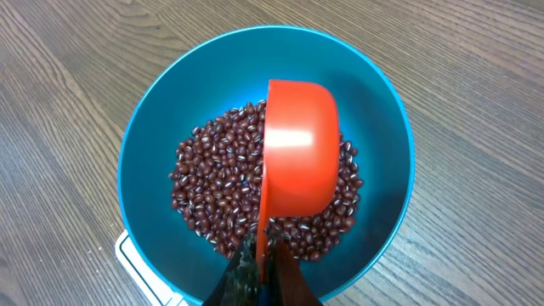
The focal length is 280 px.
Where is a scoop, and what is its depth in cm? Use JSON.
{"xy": [301, 151], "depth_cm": 10.1}
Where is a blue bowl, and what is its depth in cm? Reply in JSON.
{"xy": [218, 76], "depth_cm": 20.3}
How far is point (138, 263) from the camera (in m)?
0.231
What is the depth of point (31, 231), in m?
0.274
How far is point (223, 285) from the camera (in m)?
0.063
